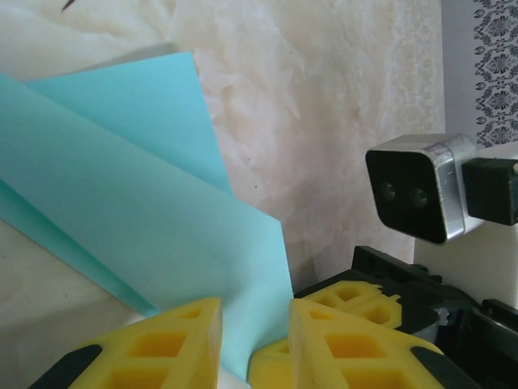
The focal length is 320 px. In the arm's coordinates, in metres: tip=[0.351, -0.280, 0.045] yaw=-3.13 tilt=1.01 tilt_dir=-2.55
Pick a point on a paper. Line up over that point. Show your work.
Paper: at (110, 198)
Spot straight below the gripper: (188, 296)
Gap right in the picture ≈ -0.034 m
Gap up in the picture ≈ 0.033 m
Picture right, in the arm's axes = (cos(yaw), sin(yaw)) = (cos(-3.13), sin(-3.13)) = (-1.000, -0.012)
Picture up, in the arm's axes = (-sin(yaw), cos(yaw)) = (0.012, -1.000)
Move = gap right · picture right + gap up · picture up = -0.034 · (-1.000, -0.012) + 0.033 · (0.012, -1.000) = (0.034, -0.033) m
Target = tip + move = (0.351, -0.280) + (0.034, -0.033) = (0.385, -0.313) m
Distance to move = √(0.034² + (-0.033)²) = 0.047 m
Lined up before moving (within 0.02 m)? 0.047 ≥ 0.02, so no
